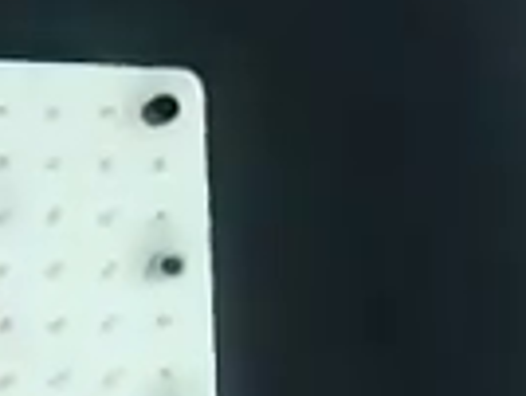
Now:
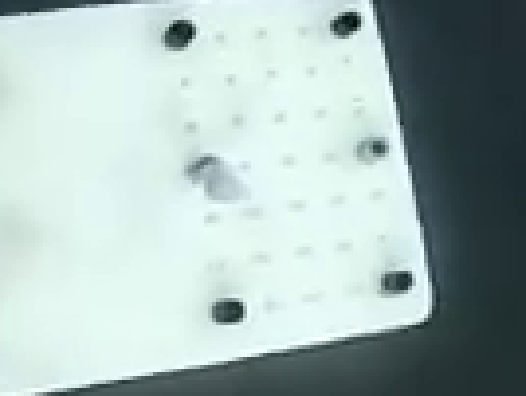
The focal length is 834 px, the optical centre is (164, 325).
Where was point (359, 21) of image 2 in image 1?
[177, 108]
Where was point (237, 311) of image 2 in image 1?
out of view
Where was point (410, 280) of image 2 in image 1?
out of view
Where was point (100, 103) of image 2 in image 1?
out of view
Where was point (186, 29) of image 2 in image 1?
out of view
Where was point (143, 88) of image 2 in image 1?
out of view
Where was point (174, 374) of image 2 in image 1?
out of view
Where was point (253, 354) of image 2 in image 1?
out of view
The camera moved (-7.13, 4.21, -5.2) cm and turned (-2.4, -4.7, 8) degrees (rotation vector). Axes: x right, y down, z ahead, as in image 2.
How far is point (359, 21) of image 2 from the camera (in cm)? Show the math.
Same point in image 1: (177, 108)
Lens distortion: too large to triangulate
Estimated depth ≈ 35.2 cm
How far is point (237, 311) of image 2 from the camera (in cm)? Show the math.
Same point in image 1: out of view, so can't triangulate
Estimated depth ≈ 33.8 cm
